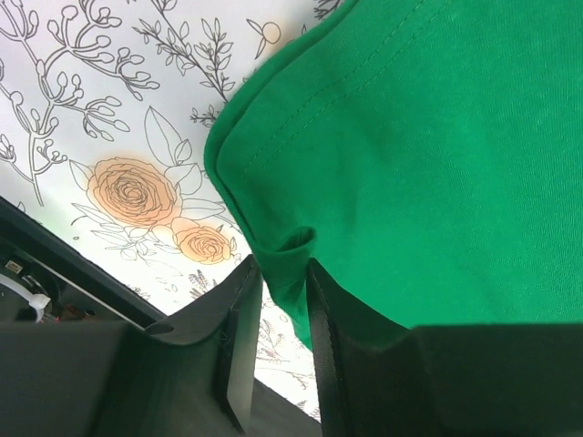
Q1. Where in the image do you see the green fabric, and how far from the camera (in centimeters)?
A1. (409, 164), 14cm

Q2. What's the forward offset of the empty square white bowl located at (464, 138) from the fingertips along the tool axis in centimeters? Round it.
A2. This image doesn't seem to have an empty square white bowl in it.

